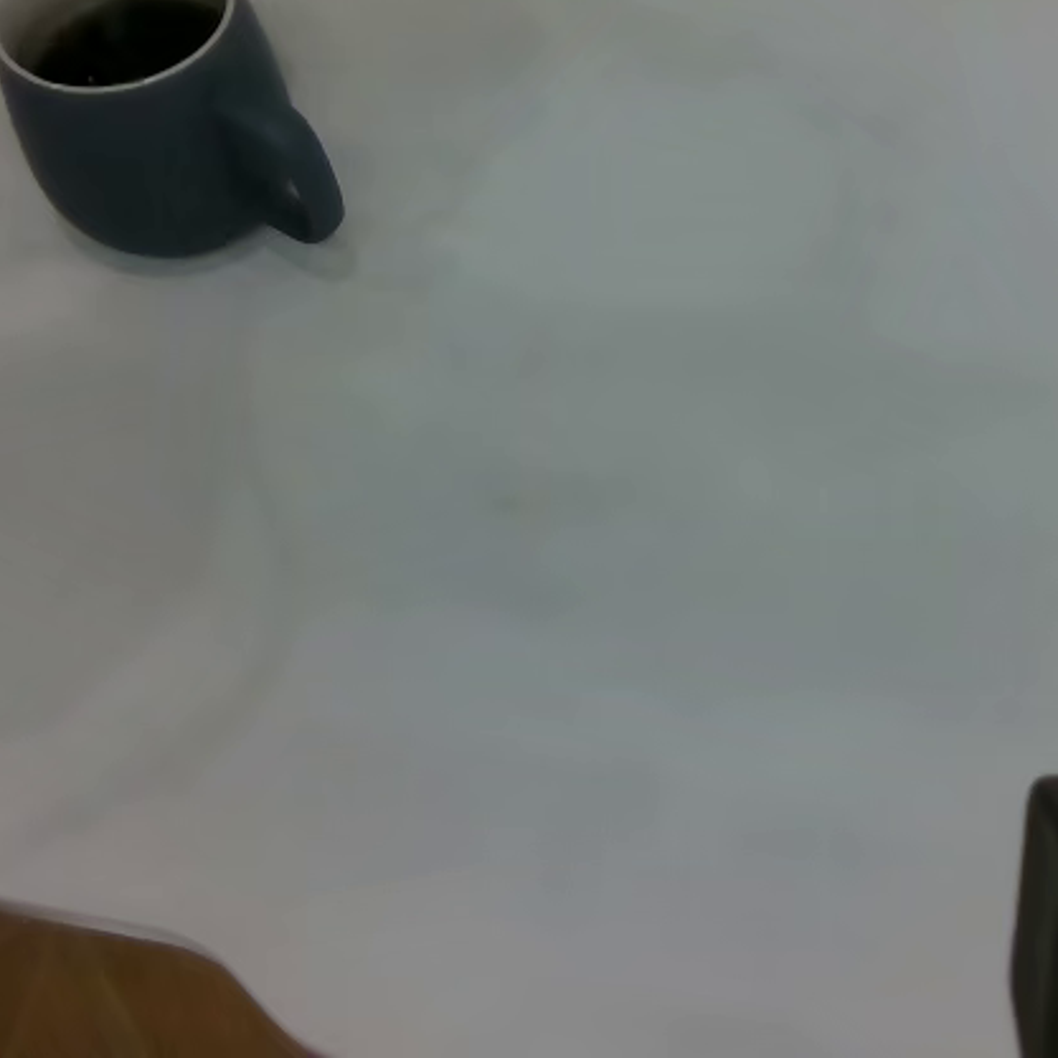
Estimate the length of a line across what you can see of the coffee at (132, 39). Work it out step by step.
Real size ~ 6.5 cm
Edges: (39, 58), (219, 23)
Apparent size = sqrt((219 - 39)**2 + (58 - 23)**2) = 183 px
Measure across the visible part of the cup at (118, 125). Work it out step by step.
Real size ~ 9.2 cm
Edges: (32, 169), (270, 50)
Apparent size = sqrt((270 - 32)**2 + (169 - 50)**2) = 266 px
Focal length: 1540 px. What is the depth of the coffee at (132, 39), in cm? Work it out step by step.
Distance from the camera = focal length * real size / apparent size = 1540 * 6.5 / 183 = 54.7 cm
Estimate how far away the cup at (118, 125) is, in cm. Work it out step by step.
Distance from the camera = focal length * real size / apparent size = 1540 * 9.2 / 266 = 53.3 cm
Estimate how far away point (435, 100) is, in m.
0.626
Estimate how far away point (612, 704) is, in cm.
49.5
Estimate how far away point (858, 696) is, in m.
0.498
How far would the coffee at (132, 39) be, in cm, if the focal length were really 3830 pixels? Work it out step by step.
Distance from the camera = focal length * real size / apparent size = 3830 * 6.5 / 183 = 136.0 cm
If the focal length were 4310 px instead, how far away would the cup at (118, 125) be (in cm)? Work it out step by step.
Distance from the camera = focal length * real size / apparent size = 4310 * 9.2 / 266 = 149.1 cm
